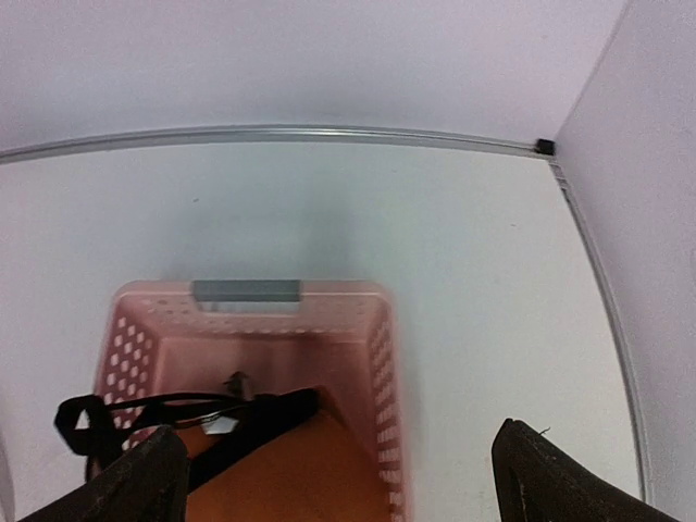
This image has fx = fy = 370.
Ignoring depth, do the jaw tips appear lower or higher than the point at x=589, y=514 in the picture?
Higher.
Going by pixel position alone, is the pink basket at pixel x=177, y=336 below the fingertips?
No.
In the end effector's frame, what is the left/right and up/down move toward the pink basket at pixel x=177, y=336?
14.5 centimeters left, 10.7 centimeters down.
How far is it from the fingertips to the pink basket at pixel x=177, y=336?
25.9 centimeters.
